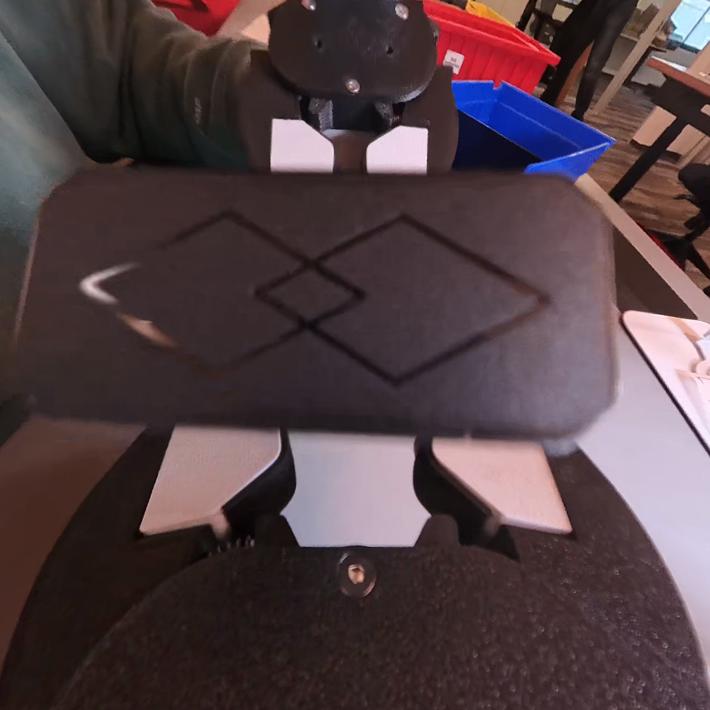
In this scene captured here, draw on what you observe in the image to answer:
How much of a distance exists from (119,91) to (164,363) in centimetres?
36.3

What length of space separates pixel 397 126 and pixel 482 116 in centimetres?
56.1

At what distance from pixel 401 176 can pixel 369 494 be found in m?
0.191

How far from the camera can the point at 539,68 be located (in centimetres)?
68.0

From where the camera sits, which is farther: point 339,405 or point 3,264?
point 3,264

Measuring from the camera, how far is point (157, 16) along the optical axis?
0.261 meters

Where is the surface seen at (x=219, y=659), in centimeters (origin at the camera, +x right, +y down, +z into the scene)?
(-1.7, 3.9, 4.2)

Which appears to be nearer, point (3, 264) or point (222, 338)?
point (222, 338)

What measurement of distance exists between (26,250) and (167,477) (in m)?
0.212

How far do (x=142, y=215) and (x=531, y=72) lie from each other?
96.6 centimetres

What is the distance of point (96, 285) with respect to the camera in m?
0.046

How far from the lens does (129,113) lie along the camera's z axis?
282 mm

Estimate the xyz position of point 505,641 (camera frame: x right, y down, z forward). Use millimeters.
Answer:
(20, 38, 43)

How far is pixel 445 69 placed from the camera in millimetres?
140

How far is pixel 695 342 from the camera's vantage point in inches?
15.17

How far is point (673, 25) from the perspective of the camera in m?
3.941

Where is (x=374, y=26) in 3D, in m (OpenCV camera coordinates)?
(0.008, -0.141, 0.136)

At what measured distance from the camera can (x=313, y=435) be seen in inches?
8.73

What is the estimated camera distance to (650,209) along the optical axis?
2797mm

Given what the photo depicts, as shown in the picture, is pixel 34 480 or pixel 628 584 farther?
pixel 34 480

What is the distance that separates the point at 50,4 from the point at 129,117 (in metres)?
0.071
